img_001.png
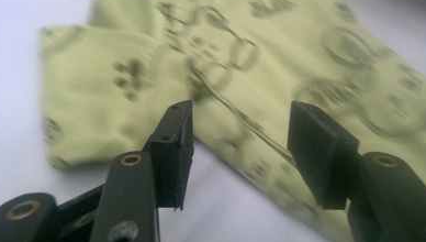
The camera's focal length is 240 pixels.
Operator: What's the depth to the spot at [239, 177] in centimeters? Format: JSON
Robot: {"answer_cm": 15.8}
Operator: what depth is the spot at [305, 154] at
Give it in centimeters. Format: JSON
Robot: {"answer_cm": 8.9}
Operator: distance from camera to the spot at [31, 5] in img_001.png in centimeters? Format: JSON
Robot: {"answer_cm": 20.9}
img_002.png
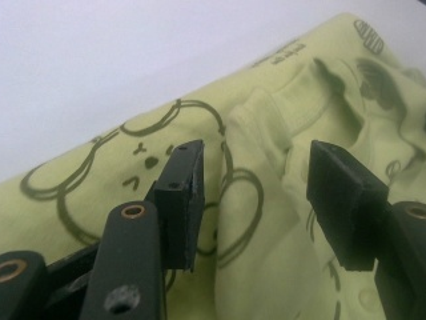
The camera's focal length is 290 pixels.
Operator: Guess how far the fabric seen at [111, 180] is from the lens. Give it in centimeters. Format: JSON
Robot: {"answer_cm": 10.7}
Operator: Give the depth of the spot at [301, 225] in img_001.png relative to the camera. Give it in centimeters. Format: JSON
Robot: {"answer_cm": 14.8}
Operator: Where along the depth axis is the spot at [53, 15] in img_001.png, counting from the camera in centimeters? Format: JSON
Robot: {"answer_cm": 20.7}
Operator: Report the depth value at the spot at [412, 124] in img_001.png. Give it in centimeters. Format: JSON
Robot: {"answer_cm": 18.3}
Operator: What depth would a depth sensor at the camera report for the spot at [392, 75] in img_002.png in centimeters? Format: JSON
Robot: {"answer_cm": 17.0}
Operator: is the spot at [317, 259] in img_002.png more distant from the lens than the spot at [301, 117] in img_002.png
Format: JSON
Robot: {"answer": false}
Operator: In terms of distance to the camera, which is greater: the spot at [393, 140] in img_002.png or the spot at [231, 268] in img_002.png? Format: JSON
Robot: {"answer": "spot at [393, 140] in img_002.png"}
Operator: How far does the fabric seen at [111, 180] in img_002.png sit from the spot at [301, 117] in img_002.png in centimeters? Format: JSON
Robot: {"answer_cm": 10.8}
